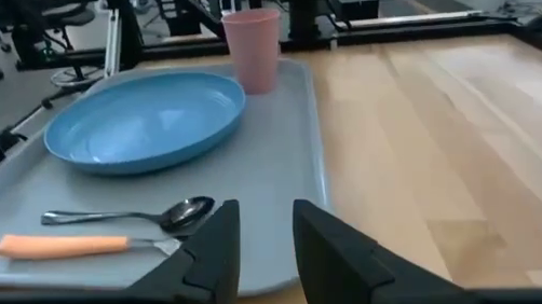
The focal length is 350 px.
To line up with the spoon at (186, 212), the gripper must shift left.
To line up with the round light-blue plate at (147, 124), the gripper must shift left.
In the gripper's forward direction, the gap from the tips to the spoon at (186, 212) measures 6.3 inches.
